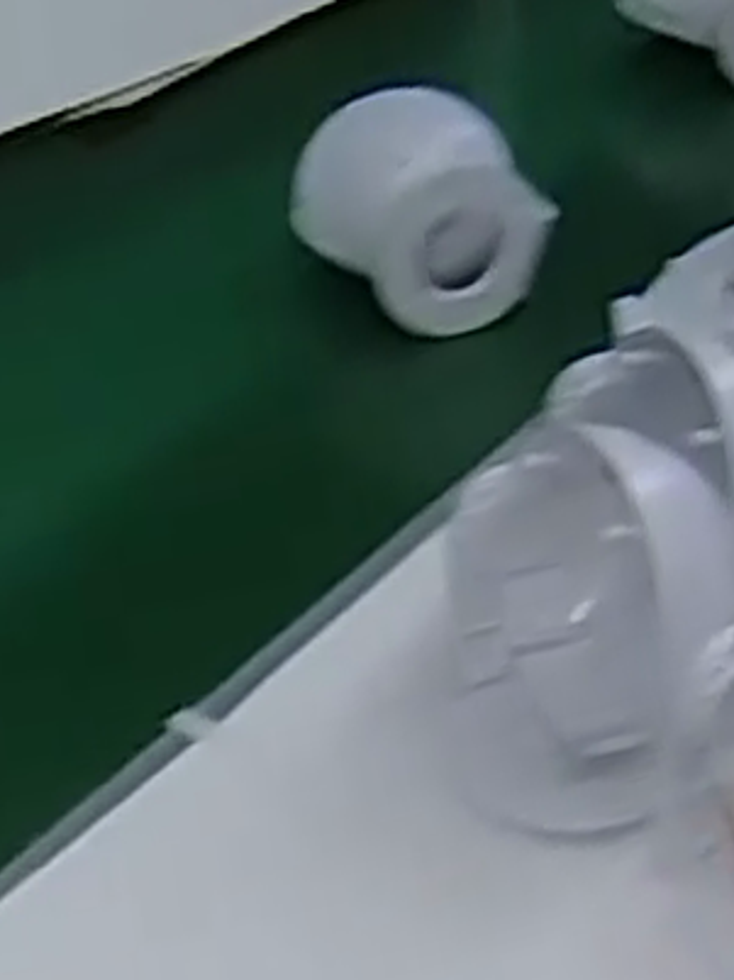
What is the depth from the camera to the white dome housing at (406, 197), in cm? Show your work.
Edges: (322, 121), (525, 297)
True span across the view ~ 13.5 cm
Span in the image = sqrt((525 - 322)**2 + (297 - 121)**2) = 269 px
Focal length ~ 1760 px
Depth = focal length * true span / span in the image = 1760 * 13.5 / 269 = 88.3 cm
